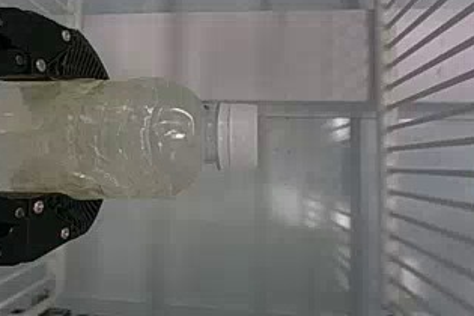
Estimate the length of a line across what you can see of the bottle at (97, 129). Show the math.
Physical span ≈ 5.4 cm
Edge pixels: (97, 79), (99, 197)
Apparent span = sqrt((99 - 97)^2 + (197 - 79)^2) = 118 px
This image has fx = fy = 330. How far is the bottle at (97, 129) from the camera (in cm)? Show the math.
Distance = focal length * physical span / apparent span = 330 * 5.4 / 118 = 15.1 cm
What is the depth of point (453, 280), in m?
0.268
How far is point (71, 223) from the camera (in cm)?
14.7
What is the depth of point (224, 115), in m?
0.154
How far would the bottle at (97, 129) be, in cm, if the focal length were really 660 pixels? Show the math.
Distance = focal length * physical span / apparent span = 660 * 5.4 / 118 = 30.2 cm
